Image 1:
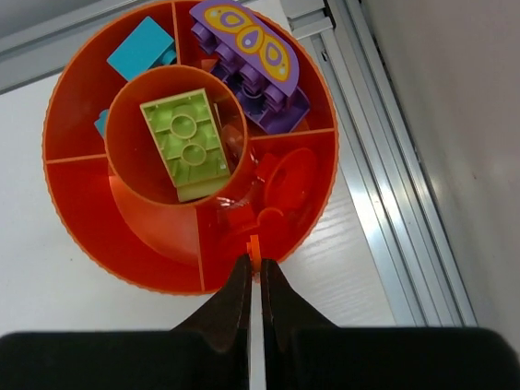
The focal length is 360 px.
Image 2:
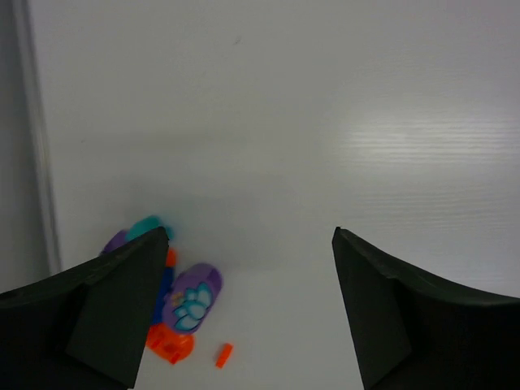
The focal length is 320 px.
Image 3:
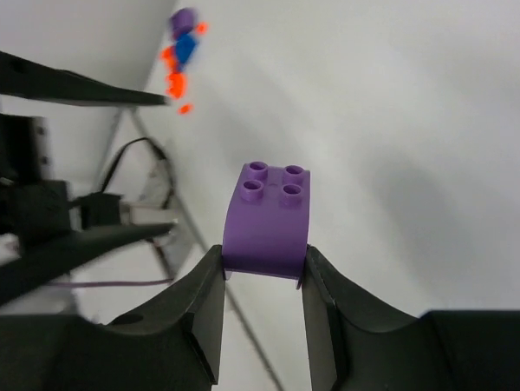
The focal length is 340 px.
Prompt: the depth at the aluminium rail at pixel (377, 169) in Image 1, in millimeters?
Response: approx. 281 millimetres

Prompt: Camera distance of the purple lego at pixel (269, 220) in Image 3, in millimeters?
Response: approx. 129 millimetres

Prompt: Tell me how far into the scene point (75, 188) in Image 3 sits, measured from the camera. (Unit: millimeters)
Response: approx. 928 millimetres

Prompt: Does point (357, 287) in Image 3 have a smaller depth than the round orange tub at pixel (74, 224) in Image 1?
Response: yes

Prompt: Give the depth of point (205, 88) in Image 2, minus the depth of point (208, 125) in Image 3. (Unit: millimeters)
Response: -262 millimetres

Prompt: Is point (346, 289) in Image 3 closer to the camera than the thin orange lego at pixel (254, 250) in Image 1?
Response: yes

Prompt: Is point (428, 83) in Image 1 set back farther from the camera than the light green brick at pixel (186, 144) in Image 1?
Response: yes

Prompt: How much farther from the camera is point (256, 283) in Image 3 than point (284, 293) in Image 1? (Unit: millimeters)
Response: 365 millimetres

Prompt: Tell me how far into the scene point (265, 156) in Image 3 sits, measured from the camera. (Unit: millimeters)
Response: approx. 457 millimetres

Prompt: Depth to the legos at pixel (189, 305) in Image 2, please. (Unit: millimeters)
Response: approx. 289 millimetres

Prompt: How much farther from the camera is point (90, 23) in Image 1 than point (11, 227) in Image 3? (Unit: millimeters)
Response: 86 millimetres

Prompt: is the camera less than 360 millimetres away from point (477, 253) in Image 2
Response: yes

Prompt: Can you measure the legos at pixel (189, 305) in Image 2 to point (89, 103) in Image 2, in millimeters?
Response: approx. 213 millimetres

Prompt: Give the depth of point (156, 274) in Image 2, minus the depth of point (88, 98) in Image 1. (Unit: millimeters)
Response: -70 millimetres

